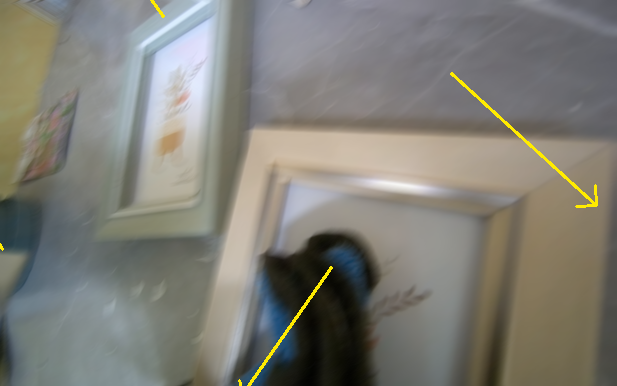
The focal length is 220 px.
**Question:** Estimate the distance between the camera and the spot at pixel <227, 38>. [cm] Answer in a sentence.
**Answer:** The spot at pixel <227, 38> lies at roughly 14.8 cm from the camera.

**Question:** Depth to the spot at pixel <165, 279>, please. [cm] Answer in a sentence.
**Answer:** Judging by eye, the spot at pixel <165, 279> is 16.6 cm from the camera.

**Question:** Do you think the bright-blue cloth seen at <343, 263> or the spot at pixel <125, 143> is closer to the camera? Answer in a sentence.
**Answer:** Depth-wise, of the bright-blue cloth seen at <343, 263> and the spot at pixel <125, 143>, the nearer is the bright-blue cloth seen at <343, 263>.

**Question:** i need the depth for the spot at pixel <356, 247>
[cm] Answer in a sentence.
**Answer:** Looking through the camera, the spot at pixel <356, 247> is about 8.7 cm away.

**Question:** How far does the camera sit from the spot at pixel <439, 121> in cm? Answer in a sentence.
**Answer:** The camera is separated from the spot at pixel <439, 121> by 10.1 cm.

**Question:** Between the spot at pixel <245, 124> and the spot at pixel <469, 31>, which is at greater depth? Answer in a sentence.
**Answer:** Of the spot at pixel <245, 124> and the spot at pixel <469, 31>, the one farther from the camera is the spot at pixel <245, 124>.

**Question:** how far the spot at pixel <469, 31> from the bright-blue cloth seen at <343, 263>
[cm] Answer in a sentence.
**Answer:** The estimated distance from the bright-blue cloth seen at <343, 263> to the spot at pixel <469, 31> is 11.7 cm.

